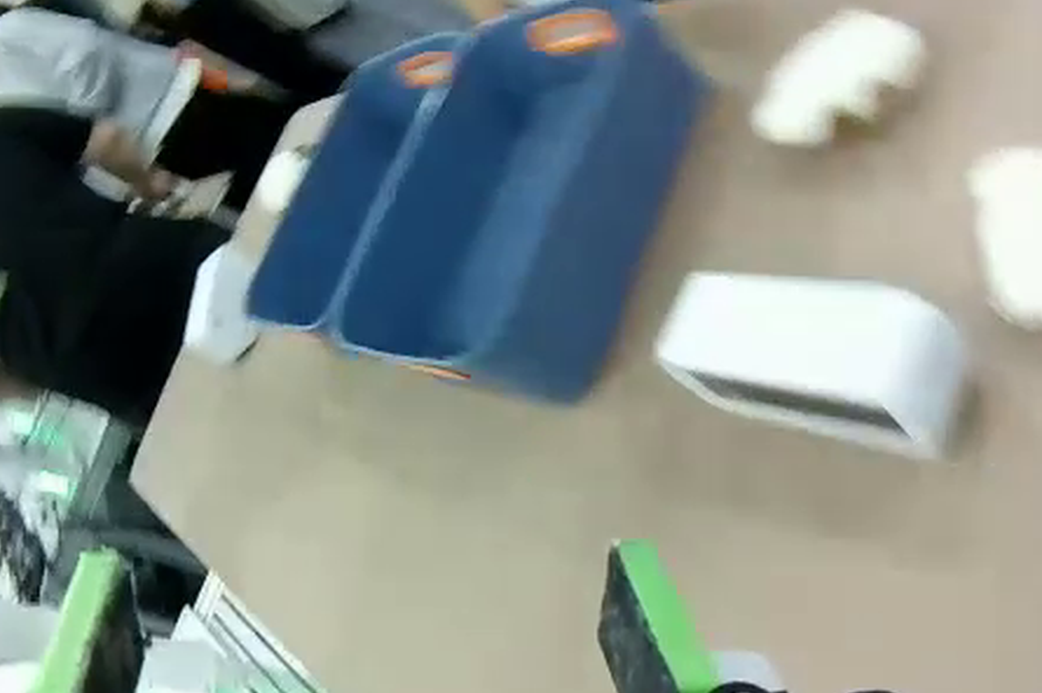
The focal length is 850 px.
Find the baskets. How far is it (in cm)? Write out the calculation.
Position in the image: (492, 209)
Opposite edges: (414, 362), (548, 0)
Apparent size = √((548 - 414)² + (362 - 0)²) = 386 px
True size ≈ 29.2 cm
Depth = focal length · true size / apparent size = 850 · 29.2 / 386 = 64.3 cm
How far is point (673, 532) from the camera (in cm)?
43.4
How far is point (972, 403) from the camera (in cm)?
32.7
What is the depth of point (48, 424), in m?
2.68
